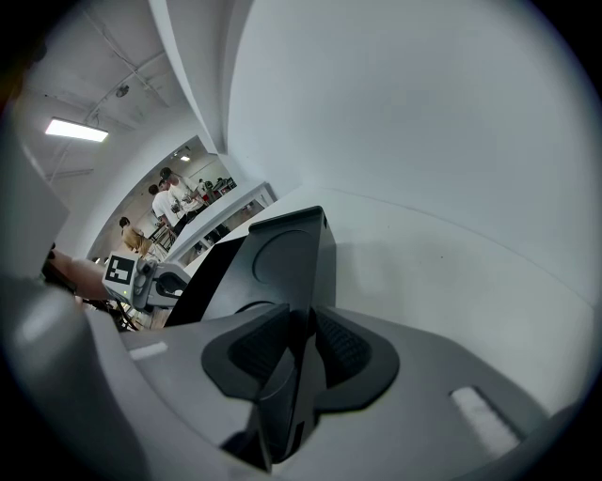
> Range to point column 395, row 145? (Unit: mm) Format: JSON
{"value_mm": 173}
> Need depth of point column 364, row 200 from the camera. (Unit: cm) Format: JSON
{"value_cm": 30.3}
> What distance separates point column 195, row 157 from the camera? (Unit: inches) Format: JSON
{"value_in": 130.1}
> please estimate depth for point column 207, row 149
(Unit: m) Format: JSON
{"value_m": 2.337}
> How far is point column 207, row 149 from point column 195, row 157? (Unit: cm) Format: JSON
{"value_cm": 167.8}
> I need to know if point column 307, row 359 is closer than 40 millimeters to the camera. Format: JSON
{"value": false}
